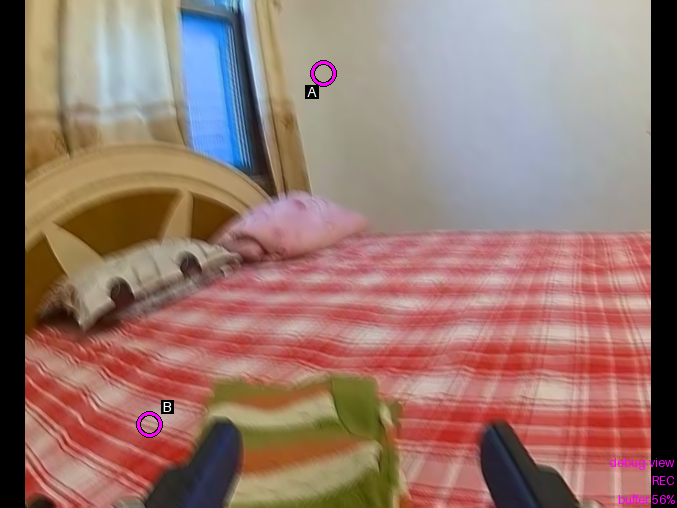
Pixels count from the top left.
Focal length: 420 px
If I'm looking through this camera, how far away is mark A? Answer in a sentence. That's 8.6 ft.
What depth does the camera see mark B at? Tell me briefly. Somewhere near 1.7 ft.
